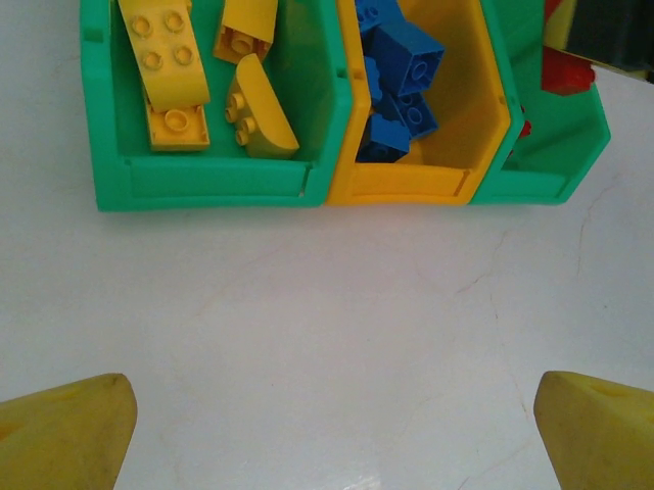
Ranking the point at (57, 163) and the point at (473, 100) by distance from the camera, which comes out farther?
point at (473, 100)
Does the point at (603, 304) lie farther from the camera than the point at (159, 160)?
Yes.
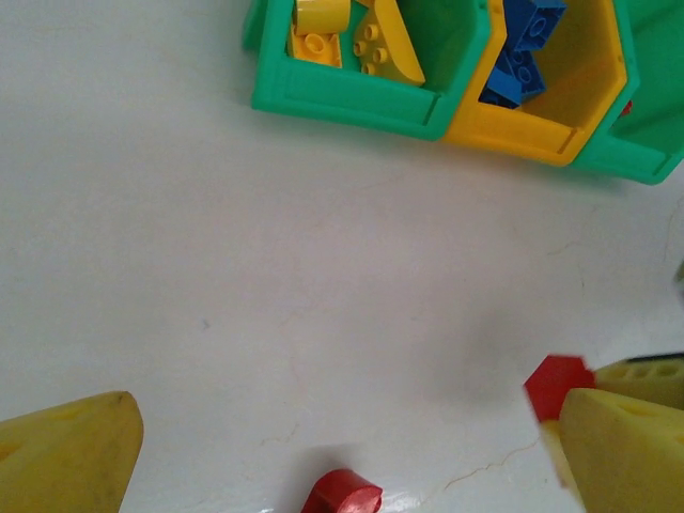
Ranking the point at (602, 459) and the point at (471, 339) by distance from the camera, which comes out farther?
point at (471, 339)
Does the point at (139, 151) lie farther from the camera than the point at (597, 245)?
No.
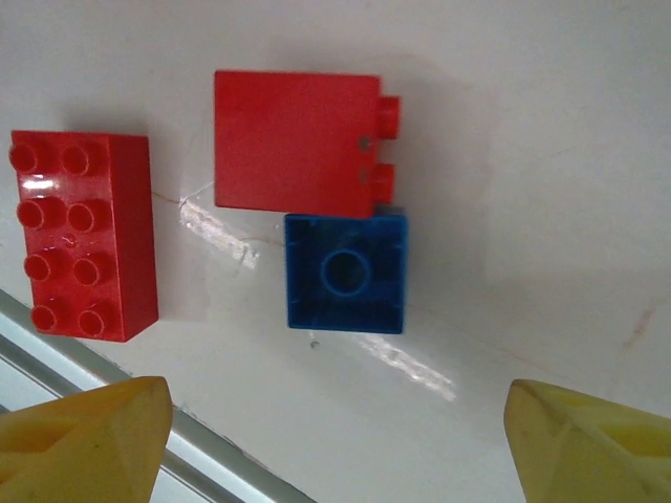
Ranking the point at (244, 293) and the point at (620, 124) by distance from the camera, which comes out farther?
point at (244, 293)
Does the point at (88, 475) lie farther from the camera than the point at (179, 96)?
No.
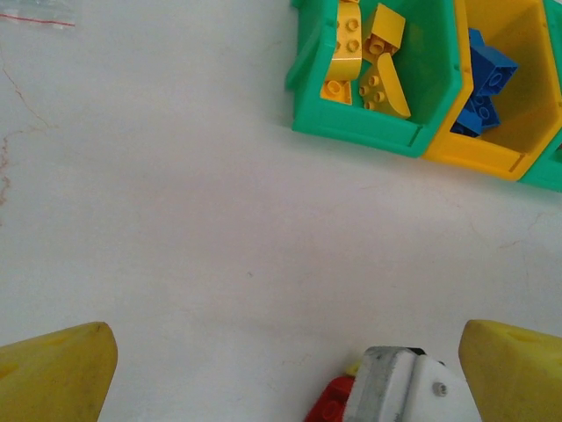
Ranking the point at (338, 115) and the point at (121, 313) by distance from the camera, which comes out farther?
point at (338, 115)
Does the point at (266, 43) lie farther from the camera than the point at (27, 125)?
Yes.
